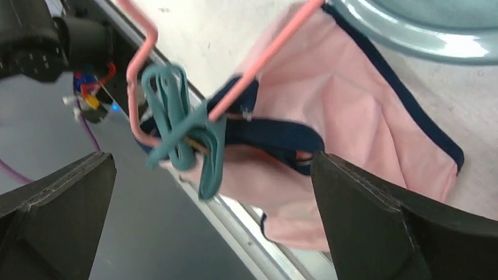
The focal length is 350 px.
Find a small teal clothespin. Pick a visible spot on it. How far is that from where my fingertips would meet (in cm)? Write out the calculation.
Where the fingertips would meet: at (205, 156), depth ≈ 14.9 cm
Small teal clothespin: at (183, 128), depth ≈ 16.1 cm
Ahead = object depth - fingertip depth = 16.1 - 14.9 = 1.2 cm
Right of the fingertips ≈ -1.0 cm
Down from the fingertips ≈ -1.1 cm
Distance = √(ahead² + right² + down²) = √(1.2² + (-1.0)² + (-1.1)²) = 1.9 cm
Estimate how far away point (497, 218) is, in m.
0.209
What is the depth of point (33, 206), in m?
0.084
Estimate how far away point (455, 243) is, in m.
0.063
